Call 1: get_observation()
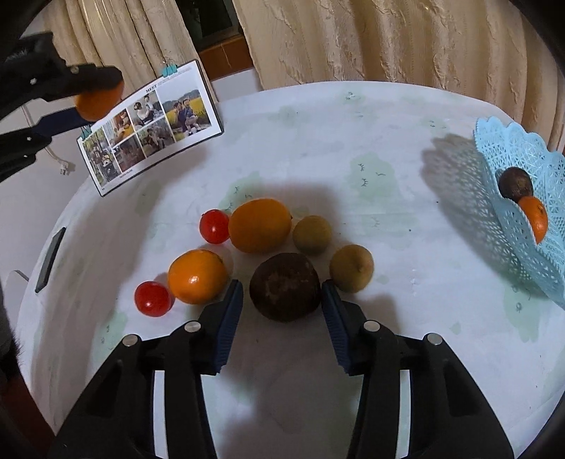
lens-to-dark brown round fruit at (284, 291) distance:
108 millimetres
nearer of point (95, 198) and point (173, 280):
point (173, 280)
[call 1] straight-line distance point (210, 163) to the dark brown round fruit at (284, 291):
217 millimetres
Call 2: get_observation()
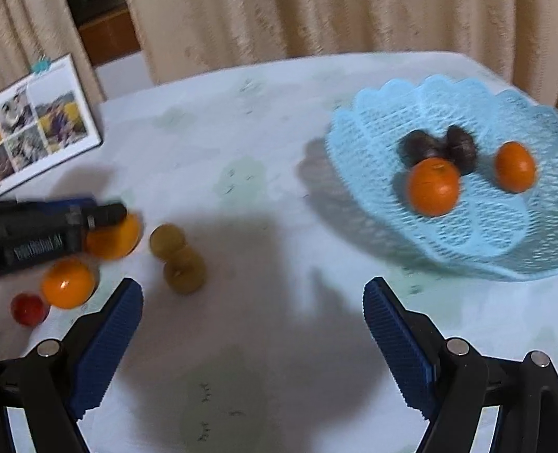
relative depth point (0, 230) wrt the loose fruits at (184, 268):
-91 millimetres
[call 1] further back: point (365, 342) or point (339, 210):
point (339, 210)
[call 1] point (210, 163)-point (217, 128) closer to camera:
point (210, 163)
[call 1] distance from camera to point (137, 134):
290 millimetres
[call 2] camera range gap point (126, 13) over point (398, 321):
473 millimetres
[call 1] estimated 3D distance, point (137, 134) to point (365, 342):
415 millimetres
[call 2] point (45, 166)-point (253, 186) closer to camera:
point (253, 186)
